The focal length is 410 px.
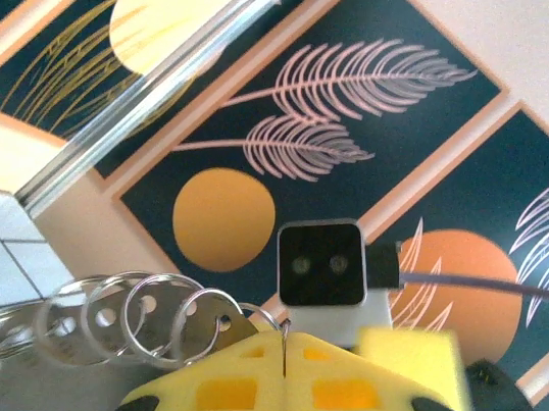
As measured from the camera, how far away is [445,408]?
0.061 metres

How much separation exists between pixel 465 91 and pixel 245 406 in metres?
0.719

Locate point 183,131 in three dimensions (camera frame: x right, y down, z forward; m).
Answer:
(-0.162, -0.132, 0.717)

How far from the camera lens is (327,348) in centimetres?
8.2

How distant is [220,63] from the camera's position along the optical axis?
0.721 meters

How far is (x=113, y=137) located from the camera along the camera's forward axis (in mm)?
713

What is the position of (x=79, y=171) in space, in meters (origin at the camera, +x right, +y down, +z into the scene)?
(-0.348, -0.060, 0.717)

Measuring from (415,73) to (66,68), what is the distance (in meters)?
0.546

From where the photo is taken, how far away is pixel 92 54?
573 mm

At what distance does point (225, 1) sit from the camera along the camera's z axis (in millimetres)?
683

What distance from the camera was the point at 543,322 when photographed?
62.8 centimetres

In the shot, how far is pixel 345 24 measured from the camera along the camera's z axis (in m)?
0.704

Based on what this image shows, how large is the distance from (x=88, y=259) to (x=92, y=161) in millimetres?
174

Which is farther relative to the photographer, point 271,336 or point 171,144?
point 171,144

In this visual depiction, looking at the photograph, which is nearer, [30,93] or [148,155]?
[30,93]

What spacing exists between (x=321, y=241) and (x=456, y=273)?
0.534m

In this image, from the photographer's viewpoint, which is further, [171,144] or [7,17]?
[171,144]
